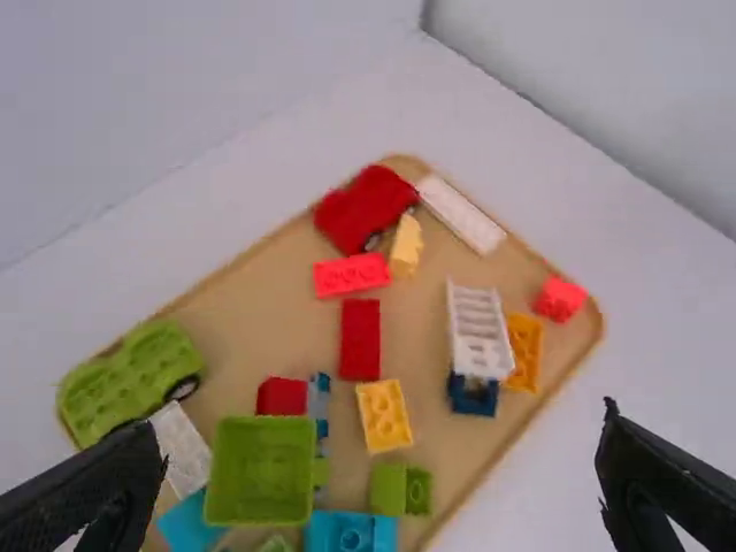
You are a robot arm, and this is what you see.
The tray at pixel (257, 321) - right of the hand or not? No.
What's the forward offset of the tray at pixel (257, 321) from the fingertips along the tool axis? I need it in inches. 9.8 inches.
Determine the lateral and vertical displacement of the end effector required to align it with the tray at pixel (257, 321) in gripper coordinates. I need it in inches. 4.0 inches to the left, 4.8 inches down.
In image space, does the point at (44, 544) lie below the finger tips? Yes.
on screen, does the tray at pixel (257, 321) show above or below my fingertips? Above.
